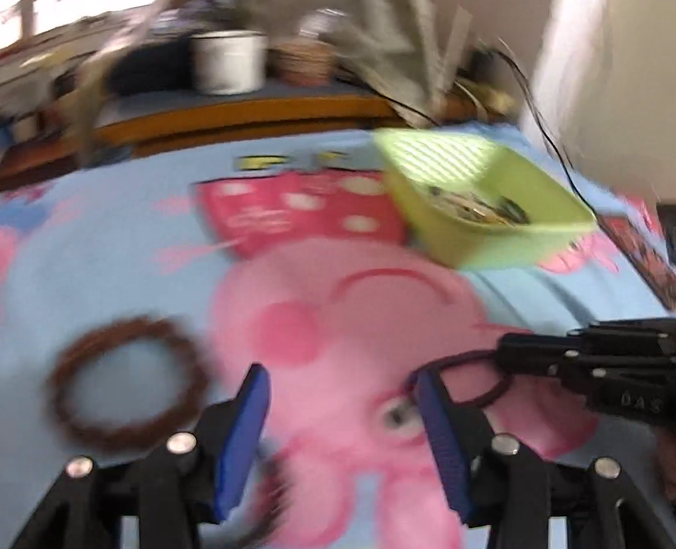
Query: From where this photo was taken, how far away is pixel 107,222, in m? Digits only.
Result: 0.263
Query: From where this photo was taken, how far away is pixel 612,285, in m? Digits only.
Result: 0.274
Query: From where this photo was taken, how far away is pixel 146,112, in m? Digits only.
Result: 0.383
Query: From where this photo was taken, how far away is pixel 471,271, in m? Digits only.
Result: 0.260
